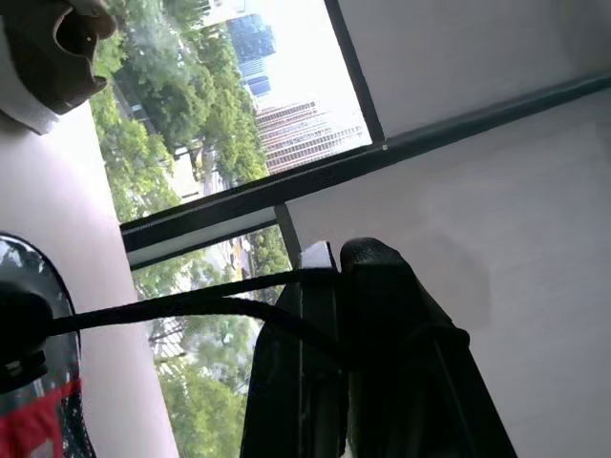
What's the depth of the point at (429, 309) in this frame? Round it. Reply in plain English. Roughly 7 cm.
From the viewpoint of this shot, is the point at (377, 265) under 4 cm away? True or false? false
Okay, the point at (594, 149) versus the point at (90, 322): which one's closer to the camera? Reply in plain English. The point at (90, 322) is nearer.
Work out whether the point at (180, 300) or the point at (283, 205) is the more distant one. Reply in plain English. the point at (283, 205)
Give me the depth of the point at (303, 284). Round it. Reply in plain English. About 7 cm from the camera.
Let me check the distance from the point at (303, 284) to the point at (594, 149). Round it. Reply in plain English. Around 97 cm, point to point.
